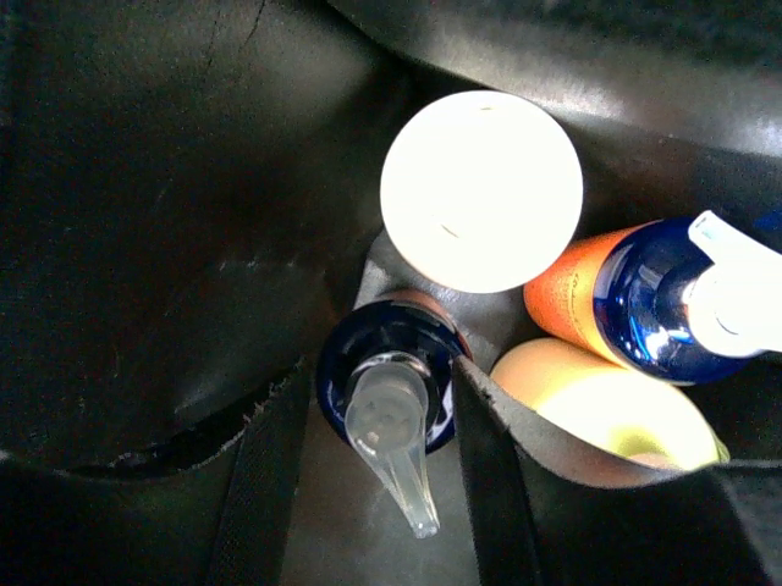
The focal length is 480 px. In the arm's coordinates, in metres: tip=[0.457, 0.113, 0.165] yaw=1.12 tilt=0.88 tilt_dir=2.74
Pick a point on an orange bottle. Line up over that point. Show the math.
Orange bottle: at (389, 391)
Where the gripper would land: (379, 361)
Error right in the image ≈ 0.004 m
Error up in the image ≈ -0.002 m
Image right, in the arm's axes = (cos(yaw), sin(yaw)) = (cos(1.12), sin(1.12)) = (0.436, 0.900)
Image up, in the arm's axes = (-sin(yaw), cos(yaw)) = (-0.900, 0.436)
Move = error right × image right + error up × image up = 0.004 × (0.436, 0.900) + (-0.002) × (-0.900, 0.436) = (0.004, 0.003) m
New position = tip + move = (0.457, 0.113) + (0.004, 0.003) = (0.461, 0.116) m
Length of the move = √(0.004² + 0.003²) = 0.005 m
Already lined up (within 0.02 m)? 0.005 < 0.02, so yes
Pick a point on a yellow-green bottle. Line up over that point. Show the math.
Yellow-green bottle: at (599, 409)
Where the gripper would land: (379, 361)
Error right in the image ≈ 0.078 m
Error up in the image ≈ -0.020 m
Image right, in the arm's axes = (cos(yaw), sin(yaw)) = (cos(1.12), sin(1.12)) = (0.436, 0.900)
Image up, in the arm's axes = (-sin(yaw), cos(yaw)) = (-0.900, 0.436)
Move = error right × image right + error up × image up = 0.078 × (0.436, 0.900) + (-0.020) × (-0.900, 0.436) = (0.052, 0.061) m
New position = tip + move = (0.457, 0.113) + (0.052, 0.061) = (0.509, 0.174) m
Length of the move = √(0.052² + 0.061²) = 0.080 m
Already lined up (within 0.02 m)? 0.080 ≥ 0.02, so no
